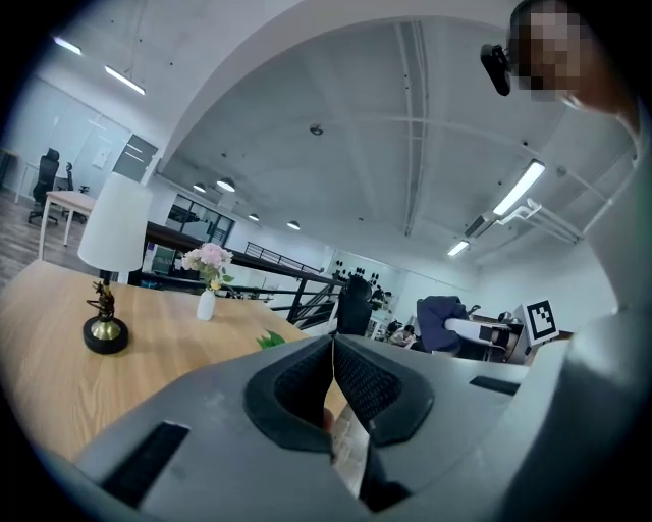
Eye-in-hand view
Comparing the point at [224, 142] with the point at [370, 149], the nearer to the camera is the point at [370, 149].
Along the camera's viewing axis, the point at [439, 203] is 2.92 metres out.
Relative to the camera, the point at [435, 200] sits at a depth of 2.91 metres.
Along the camera's viewing axis, the point at [431, 181] is 2.47 metres out.
